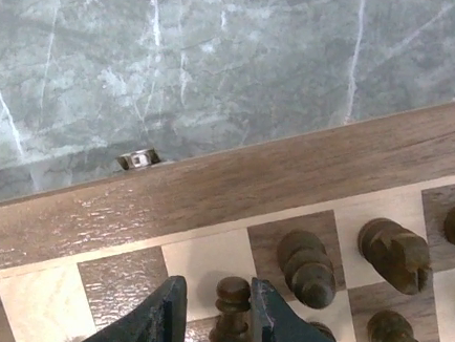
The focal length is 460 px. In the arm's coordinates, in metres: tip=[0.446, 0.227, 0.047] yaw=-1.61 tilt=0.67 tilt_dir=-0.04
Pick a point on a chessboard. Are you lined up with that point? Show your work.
Chessboard: pixel (6, 278)
Going straight down, the gripper lands at: (219, 278)
Gap right in the picture ≈ -0.077 m
Gap up in the picture ≈ 0.001 m
Picture right, in the arm's axes = (cos(yaw), sin(yaw)) = (cos(-1.61), sin(-1.61)) = (-0.039, -0.999)
Picture up, in the arm's axes = (-sin(yaw), cos(yaw)) = (0.999, -0.039)
Move = gap right × picture right + gap up × picture up = -0.077 × (-0.039, -0.999) + 0.001 × (0.999, -0.039) = (0.004, 0.077) m
Target = tip + move = (0.446, 0.227) + (0.004, 0.077) = (0.450, 0.304) m
Length of the move = √(0.004² + 0.077²) = 0.077 m
Lined up (within 0.02 m)? 0.077 ≥ 0.02, so no
